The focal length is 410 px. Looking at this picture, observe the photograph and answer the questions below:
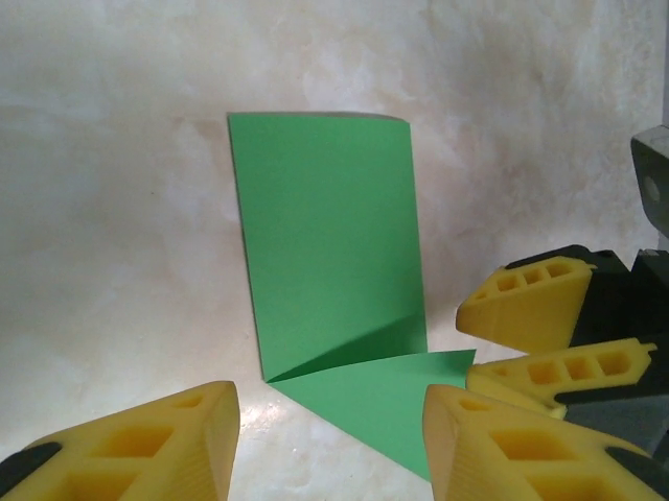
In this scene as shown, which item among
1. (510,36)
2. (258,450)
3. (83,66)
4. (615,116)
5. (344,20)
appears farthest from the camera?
(615,116)

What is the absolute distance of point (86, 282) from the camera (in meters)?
0.117

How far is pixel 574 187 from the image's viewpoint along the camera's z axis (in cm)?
35.2

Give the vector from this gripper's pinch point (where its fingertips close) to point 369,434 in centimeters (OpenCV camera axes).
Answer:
(1.9, 5.1, 10.0)

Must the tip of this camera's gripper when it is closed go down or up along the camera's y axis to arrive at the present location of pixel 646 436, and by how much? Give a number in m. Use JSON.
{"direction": "down", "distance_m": 0.028}

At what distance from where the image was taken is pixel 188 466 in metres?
0.065

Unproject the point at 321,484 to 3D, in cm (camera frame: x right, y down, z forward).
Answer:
(-0.3, 10.0, 17.6)

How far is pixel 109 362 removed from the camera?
12.1 cm

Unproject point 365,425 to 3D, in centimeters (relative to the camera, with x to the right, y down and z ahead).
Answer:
(1.8, 8.0, 19.1)

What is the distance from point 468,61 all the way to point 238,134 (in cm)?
16.4

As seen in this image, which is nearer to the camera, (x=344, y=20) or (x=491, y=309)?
(x=344, y=20)

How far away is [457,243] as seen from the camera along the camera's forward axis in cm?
23.8

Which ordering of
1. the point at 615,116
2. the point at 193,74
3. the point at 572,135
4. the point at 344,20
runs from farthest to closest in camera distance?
the point at 615,116 > the point at 572,135 > the point at 344,20 > the point at 193,74

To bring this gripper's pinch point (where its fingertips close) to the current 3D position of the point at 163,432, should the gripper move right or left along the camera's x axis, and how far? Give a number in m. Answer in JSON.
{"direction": "left", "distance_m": 0.030}

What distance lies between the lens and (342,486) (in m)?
0.185

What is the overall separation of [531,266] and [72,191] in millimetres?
196

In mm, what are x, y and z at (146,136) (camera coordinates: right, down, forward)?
(-56, -36, 126)

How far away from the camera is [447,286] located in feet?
0.764

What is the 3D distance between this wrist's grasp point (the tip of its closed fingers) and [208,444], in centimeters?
3.0

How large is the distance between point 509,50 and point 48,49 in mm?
267

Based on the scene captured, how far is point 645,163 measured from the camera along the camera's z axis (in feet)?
0.514

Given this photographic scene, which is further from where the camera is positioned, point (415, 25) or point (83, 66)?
point (415, 25)

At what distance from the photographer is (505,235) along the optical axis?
0.274m

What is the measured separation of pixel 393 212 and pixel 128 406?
0.138 metres

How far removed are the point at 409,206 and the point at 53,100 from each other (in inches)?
6.02

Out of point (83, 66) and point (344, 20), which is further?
point (344, 20)

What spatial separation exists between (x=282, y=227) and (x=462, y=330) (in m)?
0.110
